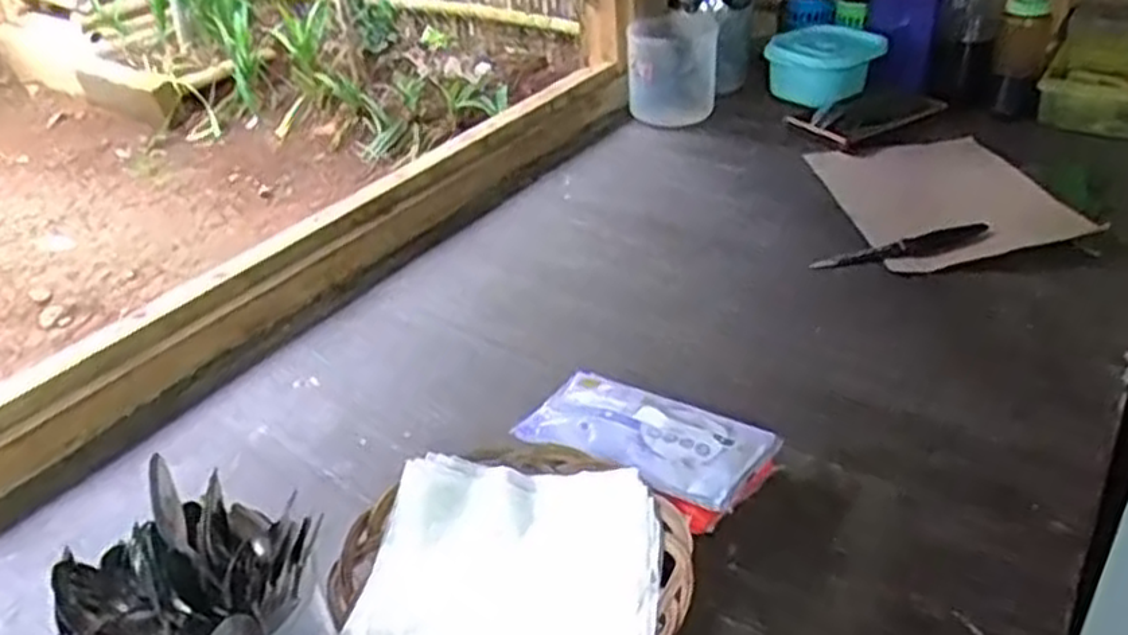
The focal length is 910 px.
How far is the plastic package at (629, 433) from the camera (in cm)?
75.4
